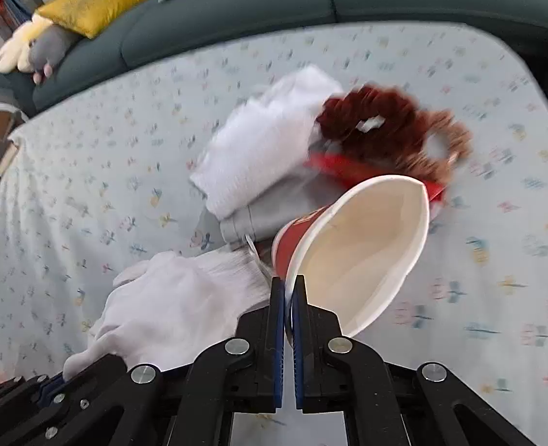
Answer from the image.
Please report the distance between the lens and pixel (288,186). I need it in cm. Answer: Pixel (288,186) sits about 22.0 centimeters away.
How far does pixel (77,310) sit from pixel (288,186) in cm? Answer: roughly 24.9 centimeters
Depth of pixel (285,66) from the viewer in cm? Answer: It's about 32.9 centimeters away.
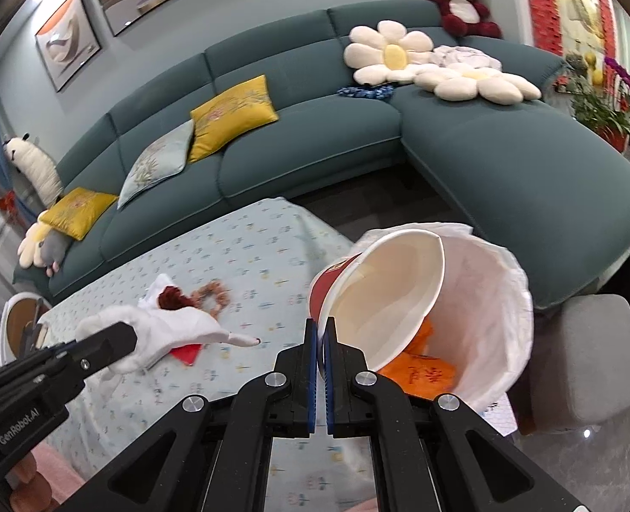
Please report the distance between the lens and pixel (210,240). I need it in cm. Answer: Pixel (210,240) sits about 51.5 centimeters away.
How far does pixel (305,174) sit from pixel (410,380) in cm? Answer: roughly 73.7 centimeters
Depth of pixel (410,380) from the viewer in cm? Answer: It's about 36.9 centimeters away.
